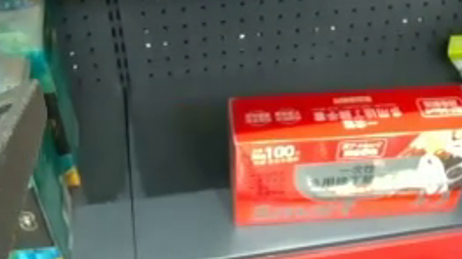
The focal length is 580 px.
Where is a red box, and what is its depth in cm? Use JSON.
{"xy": [343, 154], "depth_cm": 54.0}
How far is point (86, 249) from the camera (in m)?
0.583
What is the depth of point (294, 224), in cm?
60.0
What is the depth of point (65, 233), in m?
0.561
